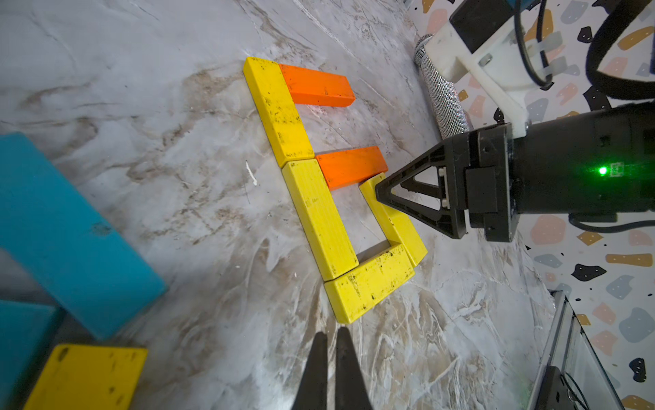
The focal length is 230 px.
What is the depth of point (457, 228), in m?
0.159
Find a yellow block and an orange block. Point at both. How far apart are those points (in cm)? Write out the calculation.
Yellow block: at (264, 79), depth: about 18.9 cm
Orange block: at (315, 87), depth: about 22.3 cm
Gap across the image: about 4.1 cm
Depth gap = 22.3 - 18.9 = 3.4 cm
Total distance = sqrt(gap across the image^2 + depth gap^2) = sqrt(4.1^2 + 3.4^2) = 5.3 cm
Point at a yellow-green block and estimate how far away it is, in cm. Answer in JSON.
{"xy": [89, 376], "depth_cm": 8.8}
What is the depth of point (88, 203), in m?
0.115
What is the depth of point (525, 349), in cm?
31.4
